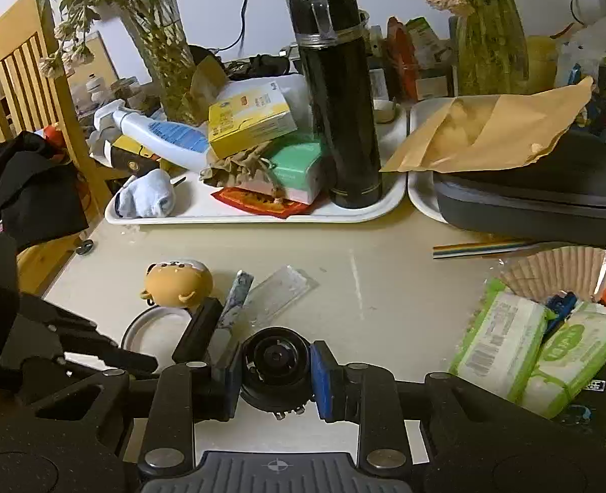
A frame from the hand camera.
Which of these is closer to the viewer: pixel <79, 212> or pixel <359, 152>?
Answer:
pixel <359, 152>
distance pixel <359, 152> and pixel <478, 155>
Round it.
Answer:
6 inches
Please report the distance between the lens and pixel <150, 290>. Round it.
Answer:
14 inches
